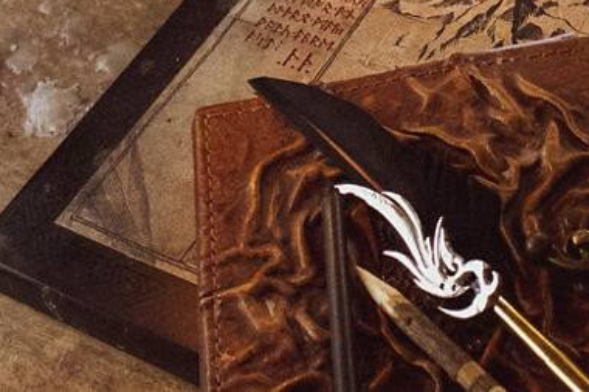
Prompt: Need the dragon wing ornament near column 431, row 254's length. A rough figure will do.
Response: Approximately 65 millimeters.

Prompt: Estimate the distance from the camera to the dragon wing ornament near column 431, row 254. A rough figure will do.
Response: Approximately 580 millimeters.

